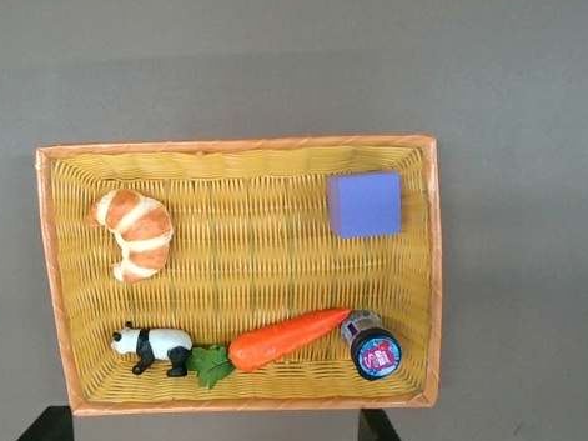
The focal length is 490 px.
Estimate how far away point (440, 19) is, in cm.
51.3
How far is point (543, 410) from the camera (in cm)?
58.8
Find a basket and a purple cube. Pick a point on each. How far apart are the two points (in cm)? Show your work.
Basket: at (257, 260), depth ≈ 55.1 cm
Purple cube: at (362, 199), depth ≈ 47.6 cm
Gap across the image ≈ 11.8 cm
Depth gap = 55.1 − 47.6 = 7.5 cm
Straight-line distance = √(gap across the image² + depth gap²) = √(11.8² + 7.5²) = 14.0 cm
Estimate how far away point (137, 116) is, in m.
0.530
